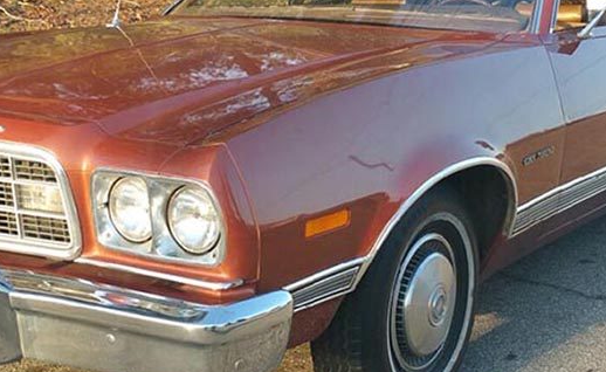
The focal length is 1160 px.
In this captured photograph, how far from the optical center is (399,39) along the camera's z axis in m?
4.44

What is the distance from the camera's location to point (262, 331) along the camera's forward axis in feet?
10.0

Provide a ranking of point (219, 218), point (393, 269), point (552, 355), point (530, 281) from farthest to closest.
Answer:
point (530, 281)
point (552, 355)
point (393, 269)
point (219, 218)

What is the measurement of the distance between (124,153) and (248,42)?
53.7 inches

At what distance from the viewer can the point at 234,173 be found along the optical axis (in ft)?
9.98

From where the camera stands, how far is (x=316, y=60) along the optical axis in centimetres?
399

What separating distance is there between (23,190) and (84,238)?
0.24 meters

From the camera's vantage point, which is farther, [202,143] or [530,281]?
[530,281]

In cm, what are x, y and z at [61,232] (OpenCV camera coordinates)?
(-67, 13, 324)

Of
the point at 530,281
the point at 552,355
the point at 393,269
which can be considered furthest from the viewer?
the point at 530,281

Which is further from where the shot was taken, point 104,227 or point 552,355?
point 552,355

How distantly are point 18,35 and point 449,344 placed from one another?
2122mm

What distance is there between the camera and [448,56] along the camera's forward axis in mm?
4065

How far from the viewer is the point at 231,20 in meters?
4.96

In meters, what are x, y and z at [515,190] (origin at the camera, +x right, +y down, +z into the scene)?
(0.75, 0.01, 4.13)

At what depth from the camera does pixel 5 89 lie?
3.54 metres

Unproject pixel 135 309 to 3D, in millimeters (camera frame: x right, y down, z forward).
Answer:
(-433, 318, 2999)

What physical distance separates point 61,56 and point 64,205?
3.45ft

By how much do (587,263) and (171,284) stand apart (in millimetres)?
3017

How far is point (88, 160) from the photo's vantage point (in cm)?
312

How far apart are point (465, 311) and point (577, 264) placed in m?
1.70

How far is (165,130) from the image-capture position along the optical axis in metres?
3.19
